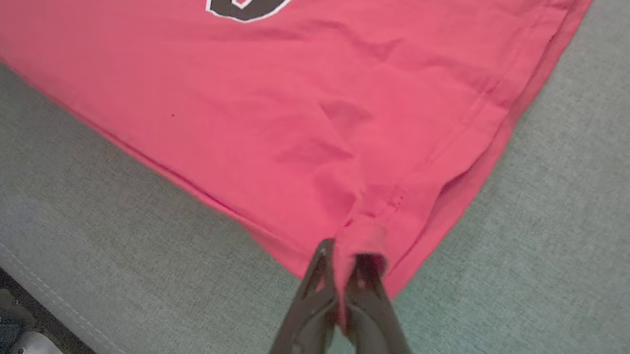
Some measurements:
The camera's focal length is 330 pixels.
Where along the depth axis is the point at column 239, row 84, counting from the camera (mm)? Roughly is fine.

180

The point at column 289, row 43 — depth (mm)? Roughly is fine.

196

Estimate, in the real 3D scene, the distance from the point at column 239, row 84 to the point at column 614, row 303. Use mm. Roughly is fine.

217

